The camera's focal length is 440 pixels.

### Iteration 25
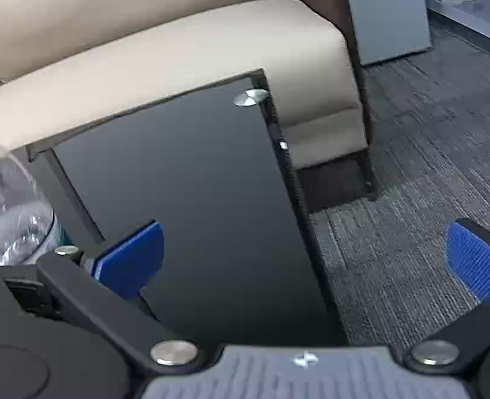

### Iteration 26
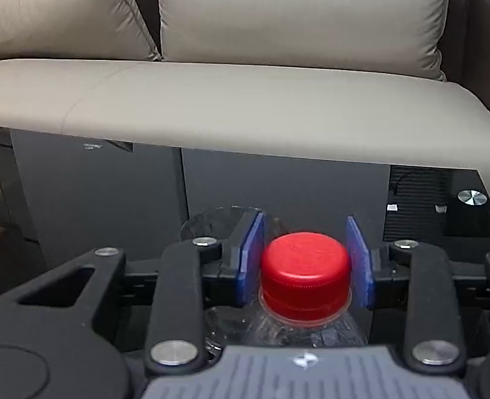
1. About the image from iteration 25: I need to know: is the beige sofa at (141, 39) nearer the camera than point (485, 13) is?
yes
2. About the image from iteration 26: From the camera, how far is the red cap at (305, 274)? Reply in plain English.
It's about 0.126 m away.
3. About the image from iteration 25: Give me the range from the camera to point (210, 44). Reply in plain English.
Its depth is about 0.894 m.
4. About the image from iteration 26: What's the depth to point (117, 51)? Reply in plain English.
Maybe 1.454 m.
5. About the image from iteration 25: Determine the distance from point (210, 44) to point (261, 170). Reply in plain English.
About 0.600 m.
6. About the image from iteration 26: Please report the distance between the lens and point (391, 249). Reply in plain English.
Point (391, 249) sits about 0.105 m away.
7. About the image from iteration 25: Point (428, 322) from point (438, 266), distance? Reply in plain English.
Estimated: 0.133 m.
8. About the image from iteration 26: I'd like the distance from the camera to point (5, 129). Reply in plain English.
0.825 m.
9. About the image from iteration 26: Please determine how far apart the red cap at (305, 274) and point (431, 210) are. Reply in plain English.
Approximately 0.444 m.
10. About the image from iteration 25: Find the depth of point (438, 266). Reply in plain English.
It's roughly 0.822 m from the lens.
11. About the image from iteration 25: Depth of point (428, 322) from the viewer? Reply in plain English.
It's 0.740 m away.
